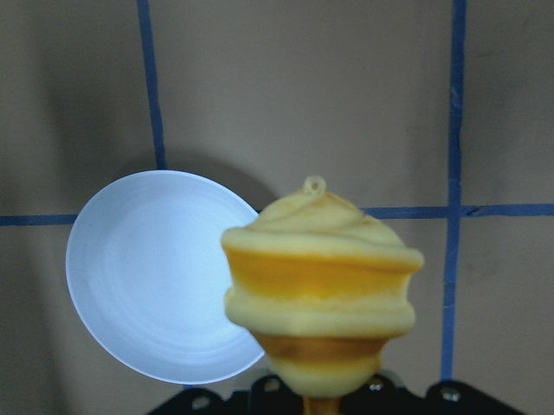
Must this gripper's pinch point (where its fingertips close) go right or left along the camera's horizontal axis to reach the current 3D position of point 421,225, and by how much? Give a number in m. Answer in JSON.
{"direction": "right", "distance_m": 0.107}

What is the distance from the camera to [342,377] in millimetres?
104

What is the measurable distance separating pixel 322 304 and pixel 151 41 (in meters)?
0.305

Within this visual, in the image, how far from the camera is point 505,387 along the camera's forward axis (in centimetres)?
36.0

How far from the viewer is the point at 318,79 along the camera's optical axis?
319 millimetres

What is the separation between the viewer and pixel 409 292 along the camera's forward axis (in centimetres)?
35.0

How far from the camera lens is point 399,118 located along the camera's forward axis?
0.318m

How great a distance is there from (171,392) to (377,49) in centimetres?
37.6

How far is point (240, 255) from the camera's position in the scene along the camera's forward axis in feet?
0.334

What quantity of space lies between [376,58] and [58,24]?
0.265 m

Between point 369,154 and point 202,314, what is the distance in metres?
0.212

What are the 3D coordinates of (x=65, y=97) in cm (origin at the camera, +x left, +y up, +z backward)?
(18.6, 9.6, -35.1)

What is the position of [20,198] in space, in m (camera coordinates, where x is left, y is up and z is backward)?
(0.245, 0.009, -0.381)

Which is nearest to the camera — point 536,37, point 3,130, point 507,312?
point 536,37

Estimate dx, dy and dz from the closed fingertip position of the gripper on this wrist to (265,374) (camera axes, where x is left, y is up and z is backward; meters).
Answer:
(0.016, 0.005, 0.034)

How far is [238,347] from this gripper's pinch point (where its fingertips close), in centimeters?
22.9

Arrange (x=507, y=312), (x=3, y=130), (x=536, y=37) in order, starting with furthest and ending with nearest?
(x=3, y=130) > (x=507, y=312) > (x=536, y=37)

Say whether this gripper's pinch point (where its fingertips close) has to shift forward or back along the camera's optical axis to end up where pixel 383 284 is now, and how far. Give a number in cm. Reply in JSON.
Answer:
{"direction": "back", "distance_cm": 5.9}

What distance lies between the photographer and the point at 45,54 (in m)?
0.344

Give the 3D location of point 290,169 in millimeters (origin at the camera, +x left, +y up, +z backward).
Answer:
(-10, 33, -339)

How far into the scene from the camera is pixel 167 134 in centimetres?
34.7

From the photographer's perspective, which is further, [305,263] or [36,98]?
[36,98]

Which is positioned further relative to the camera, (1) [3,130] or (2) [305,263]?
(1) [3,130]

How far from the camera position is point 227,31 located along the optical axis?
0.320m

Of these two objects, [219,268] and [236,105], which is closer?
[236,105]

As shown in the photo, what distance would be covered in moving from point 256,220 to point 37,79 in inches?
13.17
